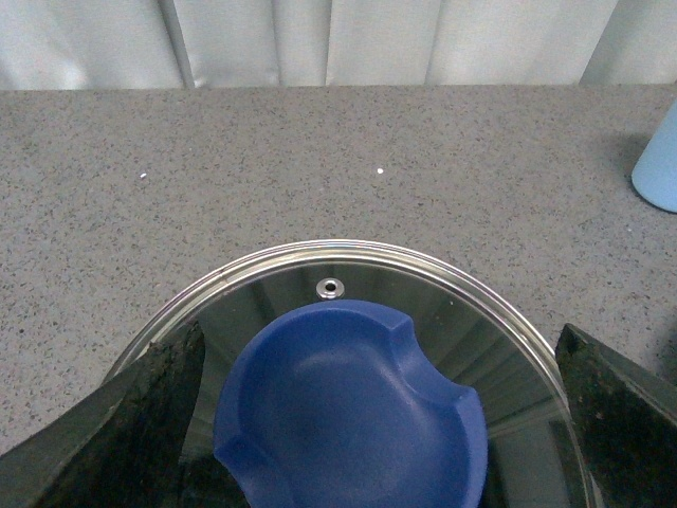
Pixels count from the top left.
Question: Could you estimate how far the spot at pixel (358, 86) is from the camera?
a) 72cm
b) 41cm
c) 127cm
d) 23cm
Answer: b

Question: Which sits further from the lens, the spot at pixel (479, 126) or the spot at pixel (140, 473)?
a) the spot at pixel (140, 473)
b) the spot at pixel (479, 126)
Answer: b

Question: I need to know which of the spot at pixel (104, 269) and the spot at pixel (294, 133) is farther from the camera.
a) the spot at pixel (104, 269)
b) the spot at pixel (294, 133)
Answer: b

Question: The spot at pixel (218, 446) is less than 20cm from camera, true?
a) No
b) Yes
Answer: b

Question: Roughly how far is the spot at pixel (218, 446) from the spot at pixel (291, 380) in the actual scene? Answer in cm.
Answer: 2cm

